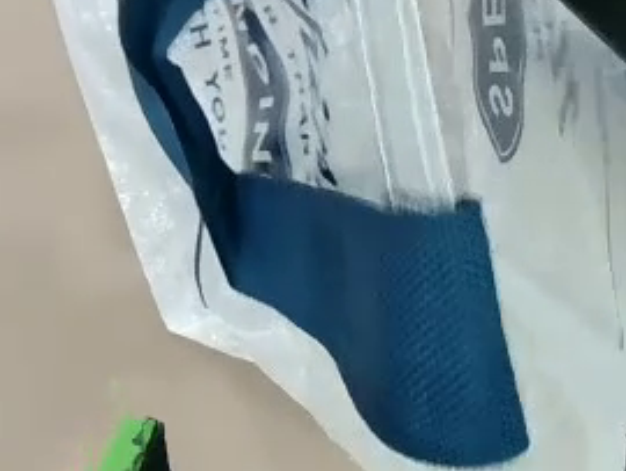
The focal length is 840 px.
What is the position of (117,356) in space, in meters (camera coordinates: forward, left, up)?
(0.378, 0.091, -0.055)

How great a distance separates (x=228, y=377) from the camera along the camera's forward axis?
393mm

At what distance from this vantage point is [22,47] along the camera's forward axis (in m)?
0.352

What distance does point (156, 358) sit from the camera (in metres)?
0.383

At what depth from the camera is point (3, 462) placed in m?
0.369

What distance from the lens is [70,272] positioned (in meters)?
0.369

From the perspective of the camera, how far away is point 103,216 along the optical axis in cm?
37.0

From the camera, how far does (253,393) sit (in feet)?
1.303

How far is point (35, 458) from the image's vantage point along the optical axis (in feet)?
1.222

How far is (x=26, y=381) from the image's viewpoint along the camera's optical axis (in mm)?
368
